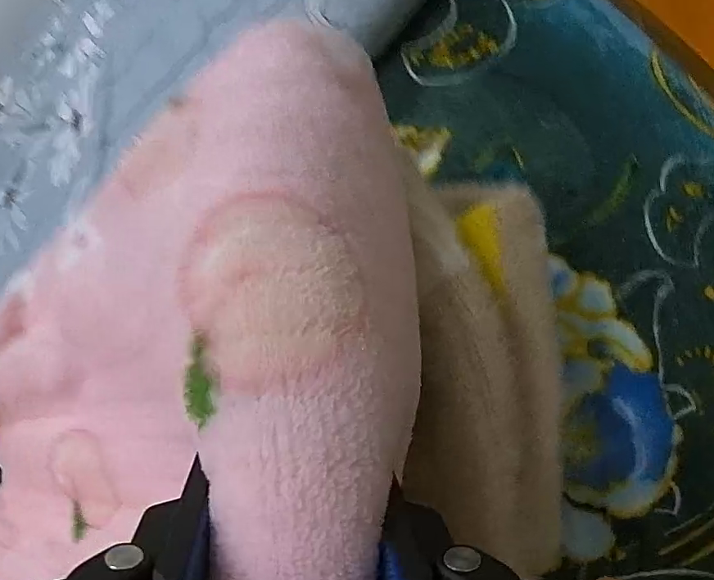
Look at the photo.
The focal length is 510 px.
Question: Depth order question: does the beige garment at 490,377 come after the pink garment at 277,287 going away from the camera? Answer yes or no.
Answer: Yes.

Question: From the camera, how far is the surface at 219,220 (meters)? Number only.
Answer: 0.106

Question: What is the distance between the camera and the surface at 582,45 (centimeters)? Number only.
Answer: 30.8

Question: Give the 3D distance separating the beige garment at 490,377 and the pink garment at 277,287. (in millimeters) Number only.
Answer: 76

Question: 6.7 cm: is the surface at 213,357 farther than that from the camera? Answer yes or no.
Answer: Yes.

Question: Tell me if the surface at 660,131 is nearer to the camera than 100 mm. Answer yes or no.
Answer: No.

